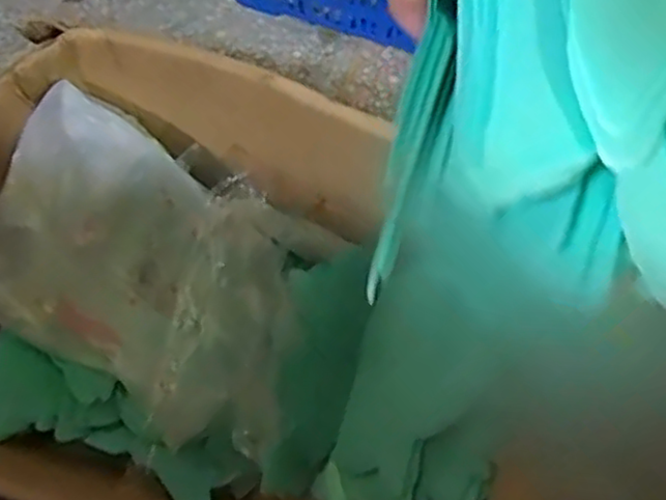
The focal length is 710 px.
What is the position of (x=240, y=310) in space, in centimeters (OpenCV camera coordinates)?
(-9.8, 6.4, 75.4)

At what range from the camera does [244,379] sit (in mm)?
742

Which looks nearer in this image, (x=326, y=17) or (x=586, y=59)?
(x=586, y=59)

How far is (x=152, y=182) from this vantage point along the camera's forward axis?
0.750 metres

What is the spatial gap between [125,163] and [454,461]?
45.9cm

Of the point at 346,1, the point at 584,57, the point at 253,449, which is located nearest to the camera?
the point at 584,57

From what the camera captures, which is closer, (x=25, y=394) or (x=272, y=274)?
(x=25, y=394)

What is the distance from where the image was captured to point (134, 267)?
29.20 inches

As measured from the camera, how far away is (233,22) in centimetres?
103.7

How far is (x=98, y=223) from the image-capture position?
28.39 inches

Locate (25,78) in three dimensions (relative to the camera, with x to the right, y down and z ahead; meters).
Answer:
(-0.297, -0.166, 0.691)

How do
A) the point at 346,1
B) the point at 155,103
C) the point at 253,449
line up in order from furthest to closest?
the point at 346,1 → the point at 155,103 → the point at 253,449

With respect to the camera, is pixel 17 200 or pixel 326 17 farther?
pixel 326 17

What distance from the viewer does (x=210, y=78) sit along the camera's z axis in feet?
2.657

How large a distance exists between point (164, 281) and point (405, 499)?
1.135 ft

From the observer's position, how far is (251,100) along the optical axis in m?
0.843

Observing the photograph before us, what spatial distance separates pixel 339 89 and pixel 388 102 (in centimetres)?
7.4

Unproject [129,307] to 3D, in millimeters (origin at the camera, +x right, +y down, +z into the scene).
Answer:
(-208, 59, 732)

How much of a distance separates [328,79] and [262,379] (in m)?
0.468

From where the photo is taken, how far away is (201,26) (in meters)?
1.049

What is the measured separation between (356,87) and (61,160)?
0.451m

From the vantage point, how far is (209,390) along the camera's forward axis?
2.399ft

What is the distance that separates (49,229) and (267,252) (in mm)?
238
